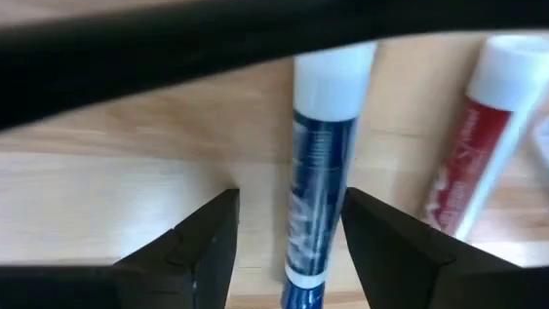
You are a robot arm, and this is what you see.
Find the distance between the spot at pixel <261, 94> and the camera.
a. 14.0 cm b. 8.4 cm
b. 8.4 cm
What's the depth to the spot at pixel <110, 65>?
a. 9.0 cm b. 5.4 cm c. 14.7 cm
a. 9.0 cm
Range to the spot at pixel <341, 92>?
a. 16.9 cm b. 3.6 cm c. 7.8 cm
c. 7.8 cm
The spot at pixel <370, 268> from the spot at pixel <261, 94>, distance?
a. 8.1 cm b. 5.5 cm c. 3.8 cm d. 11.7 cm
b. 5.5 cm
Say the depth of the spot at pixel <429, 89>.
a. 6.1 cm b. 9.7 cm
b. 9.7 cm
